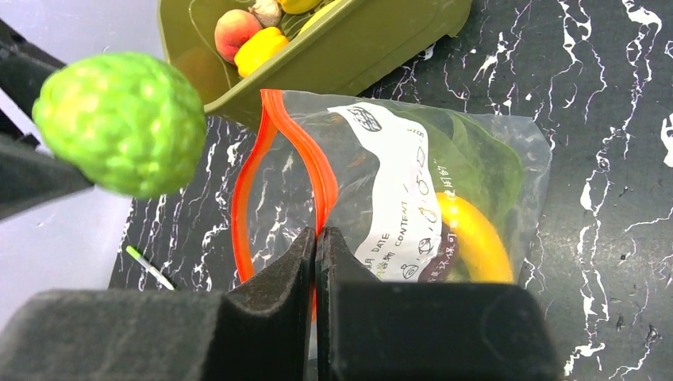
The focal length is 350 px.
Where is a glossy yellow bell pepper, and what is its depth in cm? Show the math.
Pixel: (260, 48)
Edges: (237, 66), (280, 31)
Span in pixels = sqrt((280 - 237)**2 + (66 - 31)**2) = 55 px
Actual span ~ 7.8 cm
Depth = focal length * actual span / span in pixels = 350 * 7.8 / 55 = 49.6 cm
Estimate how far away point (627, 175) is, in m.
0.318
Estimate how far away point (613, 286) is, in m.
0.306
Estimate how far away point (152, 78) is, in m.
0.155
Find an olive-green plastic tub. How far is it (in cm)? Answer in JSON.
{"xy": [372, 33], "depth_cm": 36.0}
